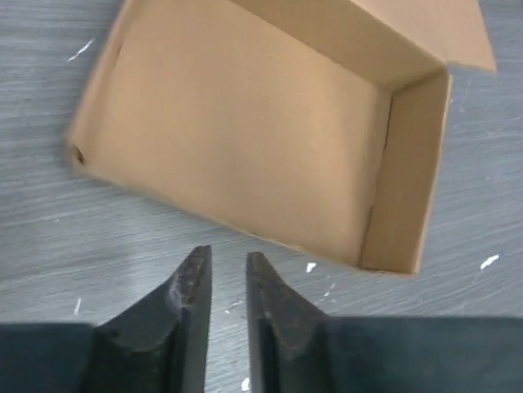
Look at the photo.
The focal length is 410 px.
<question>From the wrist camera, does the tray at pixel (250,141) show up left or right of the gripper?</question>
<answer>right</answer>
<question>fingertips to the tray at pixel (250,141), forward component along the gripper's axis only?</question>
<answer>6.7 inches</answer>
